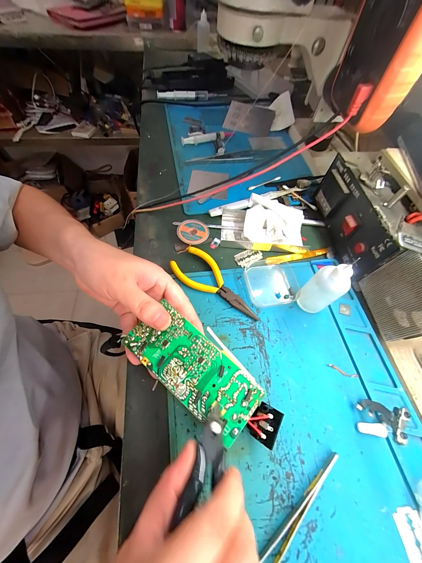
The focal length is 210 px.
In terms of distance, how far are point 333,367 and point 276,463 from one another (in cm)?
11.2

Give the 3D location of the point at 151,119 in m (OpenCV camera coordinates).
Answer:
(-0.126, -0.341, 0.444)

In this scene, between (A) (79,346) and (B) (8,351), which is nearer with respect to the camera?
(B) (8,351)

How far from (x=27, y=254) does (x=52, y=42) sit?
898 mm

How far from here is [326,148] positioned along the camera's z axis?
399 mm

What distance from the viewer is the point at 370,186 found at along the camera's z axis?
0.824 ft

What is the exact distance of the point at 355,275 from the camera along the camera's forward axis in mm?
275

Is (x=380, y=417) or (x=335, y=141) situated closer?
(x=380, y=417)

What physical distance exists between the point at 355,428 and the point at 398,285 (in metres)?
0.16

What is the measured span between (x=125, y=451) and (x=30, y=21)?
110.5 centimetres

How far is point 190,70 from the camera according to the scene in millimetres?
525

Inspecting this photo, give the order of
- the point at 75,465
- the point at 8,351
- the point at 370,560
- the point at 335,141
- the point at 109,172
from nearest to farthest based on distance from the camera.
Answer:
1. the point at 370,560
2. the point at 8,351
3. the point at 75,465
4. the point at 335,141
5. the point at 109,172

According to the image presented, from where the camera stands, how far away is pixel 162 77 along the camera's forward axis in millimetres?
502

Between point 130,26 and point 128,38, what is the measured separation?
3.7 cm

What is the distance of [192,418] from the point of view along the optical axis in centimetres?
20.6

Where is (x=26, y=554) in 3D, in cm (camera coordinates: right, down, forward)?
(-24.8, 36.7, 28.4)

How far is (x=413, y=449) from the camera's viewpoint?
0.20 metres

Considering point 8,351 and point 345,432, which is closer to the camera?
point 345,432

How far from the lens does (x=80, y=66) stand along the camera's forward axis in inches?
34.32

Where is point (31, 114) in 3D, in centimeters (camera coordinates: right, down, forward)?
(-66.6, -62.0, 78.3)

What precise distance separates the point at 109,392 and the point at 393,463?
407mm

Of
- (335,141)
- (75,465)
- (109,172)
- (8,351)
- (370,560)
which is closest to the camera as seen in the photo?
(370,560)

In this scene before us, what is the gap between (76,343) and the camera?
40.3 cm
